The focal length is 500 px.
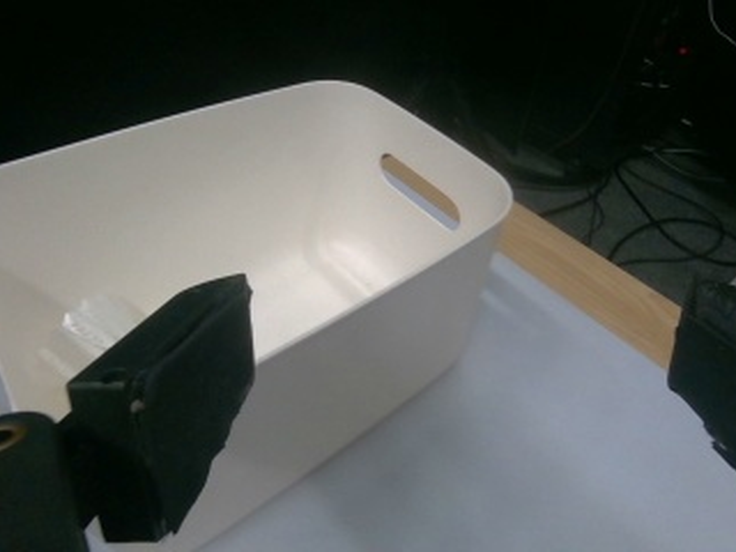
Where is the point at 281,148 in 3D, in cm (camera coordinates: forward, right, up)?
(36.5, -6.1, 9.2)

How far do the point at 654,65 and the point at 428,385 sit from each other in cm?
161.8

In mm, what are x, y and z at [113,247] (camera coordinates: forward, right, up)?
(331, -160, 18)

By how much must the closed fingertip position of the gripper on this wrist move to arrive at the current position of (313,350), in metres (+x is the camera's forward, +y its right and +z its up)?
(0.098, -0.040, -0.024)

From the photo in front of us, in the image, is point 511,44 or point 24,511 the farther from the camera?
point 511,44

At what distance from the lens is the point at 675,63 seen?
151.6 centimetres

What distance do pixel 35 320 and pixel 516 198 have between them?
1.406 metres

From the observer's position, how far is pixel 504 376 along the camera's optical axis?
14.06 inches

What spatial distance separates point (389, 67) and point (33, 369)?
133.1cm

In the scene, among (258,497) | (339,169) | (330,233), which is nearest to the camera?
(258,497)

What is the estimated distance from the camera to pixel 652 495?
0.972ft

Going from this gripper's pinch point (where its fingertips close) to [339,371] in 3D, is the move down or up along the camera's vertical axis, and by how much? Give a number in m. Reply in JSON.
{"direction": "down", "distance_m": 0.039}

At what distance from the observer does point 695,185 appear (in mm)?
1580

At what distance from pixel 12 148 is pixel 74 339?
3.241 feet

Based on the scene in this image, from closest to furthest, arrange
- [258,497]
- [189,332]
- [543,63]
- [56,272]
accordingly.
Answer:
1. [189,332]
2. [258,497]
3. [56,272]
4. [543,63]

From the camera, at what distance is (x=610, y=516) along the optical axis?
0.948ft

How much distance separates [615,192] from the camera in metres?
1.564

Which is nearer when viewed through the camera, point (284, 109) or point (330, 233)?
point (284, 109)

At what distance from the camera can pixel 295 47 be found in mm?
1245

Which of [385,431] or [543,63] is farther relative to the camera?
[543,63]

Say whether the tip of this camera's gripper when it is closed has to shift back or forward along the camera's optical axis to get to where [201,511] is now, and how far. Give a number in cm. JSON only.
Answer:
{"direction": "forward", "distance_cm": 13.4}

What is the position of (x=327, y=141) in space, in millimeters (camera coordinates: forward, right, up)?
(376, -29, 100)

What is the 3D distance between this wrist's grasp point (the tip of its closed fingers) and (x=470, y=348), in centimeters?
27.3

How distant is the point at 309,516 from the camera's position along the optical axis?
291mm

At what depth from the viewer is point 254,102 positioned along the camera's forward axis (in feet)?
1.088

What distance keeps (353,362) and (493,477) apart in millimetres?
138

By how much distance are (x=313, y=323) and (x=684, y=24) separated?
176.9 cm
